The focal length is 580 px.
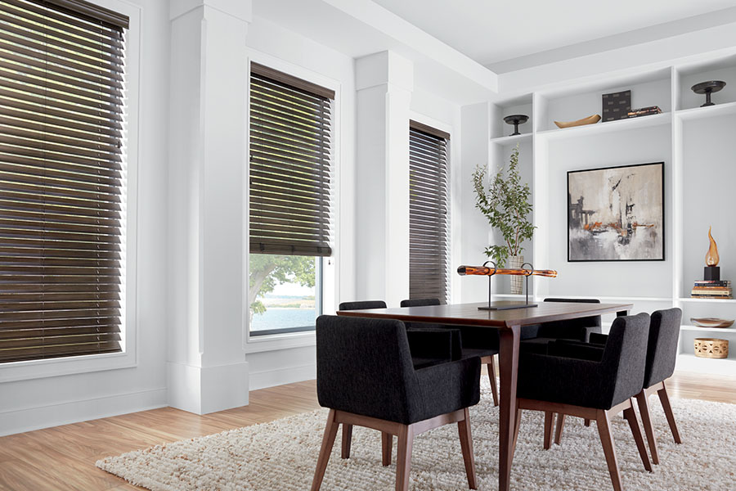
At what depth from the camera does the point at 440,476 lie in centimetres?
242

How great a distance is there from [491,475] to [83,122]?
9.82 feet

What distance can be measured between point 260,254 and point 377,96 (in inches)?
70.9

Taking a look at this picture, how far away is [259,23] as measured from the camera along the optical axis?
444 centimetres

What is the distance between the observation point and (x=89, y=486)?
236 centimetres

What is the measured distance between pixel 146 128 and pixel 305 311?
1950mm

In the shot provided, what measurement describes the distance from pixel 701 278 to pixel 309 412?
158 inches

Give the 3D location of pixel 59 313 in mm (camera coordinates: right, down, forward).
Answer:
(-1770, 392, 3332)

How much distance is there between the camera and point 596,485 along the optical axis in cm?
234

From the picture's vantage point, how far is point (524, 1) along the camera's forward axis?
4969mm

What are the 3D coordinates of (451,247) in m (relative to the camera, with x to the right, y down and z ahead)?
(0.95, 0.02, 6.62)

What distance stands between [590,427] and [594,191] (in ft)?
11.3

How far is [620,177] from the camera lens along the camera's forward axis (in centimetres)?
592

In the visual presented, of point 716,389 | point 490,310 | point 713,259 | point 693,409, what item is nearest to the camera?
point 490,310

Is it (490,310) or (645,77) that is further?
(645,77)

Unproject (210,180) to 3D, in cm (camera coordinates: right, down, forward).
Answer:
(-100, -41, 371)

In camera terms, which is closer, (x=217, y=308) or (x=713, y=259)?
(x=217, y=308)

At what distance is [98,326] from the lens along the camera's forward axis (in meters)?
3.51

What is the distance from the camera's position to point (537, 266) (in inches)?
247

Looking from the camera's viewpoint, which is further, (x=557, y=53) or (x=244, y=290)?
(x=557, y=53)

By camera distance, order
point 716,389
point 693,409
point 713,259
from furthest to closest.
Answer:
1. point 713,259
2. point 716,389
3. point 693,409

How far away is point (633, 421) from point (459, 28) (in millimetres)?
4143

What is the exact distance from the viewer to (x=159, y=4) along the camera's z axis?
388 cm
